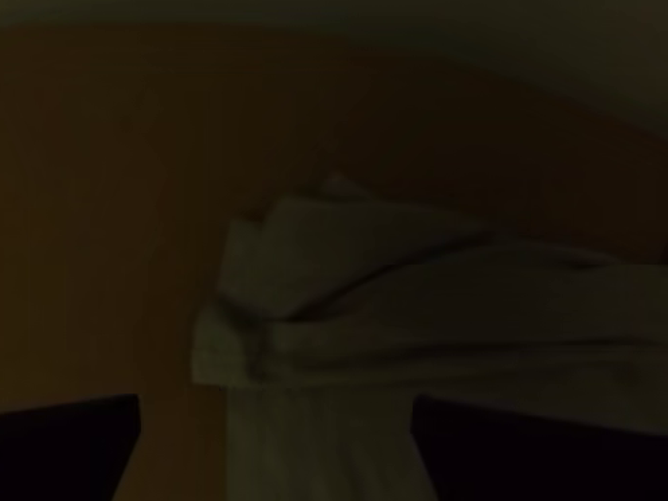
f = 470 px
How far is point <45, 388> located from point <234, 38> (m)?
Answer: 0.323
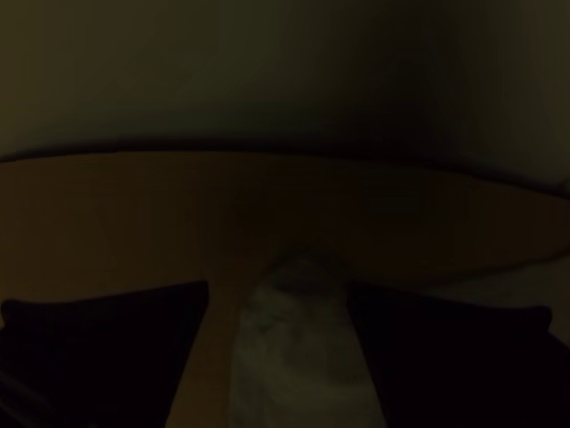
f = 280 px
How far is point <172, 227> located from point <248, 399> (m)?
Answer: 0.109
